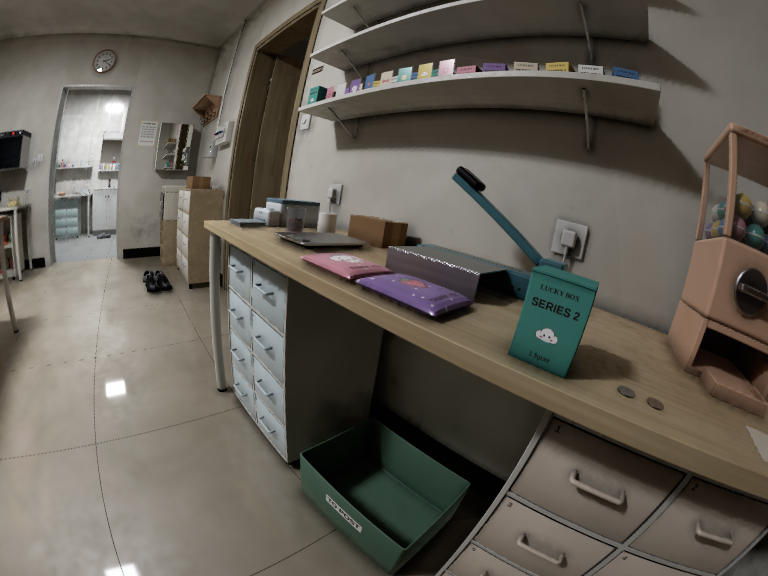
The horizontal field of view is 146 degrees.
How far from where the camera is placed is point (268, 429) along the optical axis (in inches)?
36.57

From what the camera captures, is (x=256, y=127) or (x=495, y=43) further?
(x=256, y=127)

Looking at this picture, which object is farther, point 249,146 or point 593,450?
point 249,146

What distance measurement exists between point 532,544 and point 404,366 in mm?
768

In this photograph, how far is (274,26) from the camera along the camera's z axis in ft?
5.20

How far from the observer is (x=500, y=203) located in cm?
75.7

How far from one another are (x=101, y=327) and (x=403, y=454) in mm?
1947

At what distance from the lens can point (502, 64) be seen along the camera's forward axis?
0.61m

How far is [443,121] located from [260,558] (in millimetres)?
1386

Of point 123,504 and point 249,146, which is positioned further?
point 249,146

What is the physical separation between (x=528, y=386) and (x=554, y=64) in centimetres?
74.8

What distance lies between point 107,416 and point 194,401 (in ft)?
1.37

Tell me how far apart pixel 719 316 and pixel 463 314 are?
0.43 m

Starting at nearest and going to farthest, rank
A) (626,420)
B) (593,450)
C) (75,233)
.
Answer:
(626,420)
(593,450)
(75,233)

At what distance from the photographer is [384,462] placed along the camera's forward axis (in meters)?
0.94

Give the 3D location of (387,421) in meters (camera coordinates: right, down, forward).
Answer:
(0.014, 0.538, 1.134)

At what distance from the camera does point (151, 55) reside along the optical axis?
6.575 feet

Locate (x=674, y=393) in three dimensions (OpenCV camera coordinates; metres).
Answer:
(0.358, 0.130, 0.231)

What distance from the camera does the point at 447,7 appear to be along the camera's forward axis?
21.92 inches

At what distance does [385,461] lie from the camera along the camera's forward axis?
935 mm

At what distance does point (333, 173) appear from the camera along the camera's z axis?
1.22m

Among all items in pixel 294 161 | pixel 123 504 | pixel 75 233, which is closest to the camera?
pixel 123 504

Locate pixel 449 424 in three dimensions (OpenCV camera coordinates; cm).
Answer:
(22.4, 46.6, 94.2)
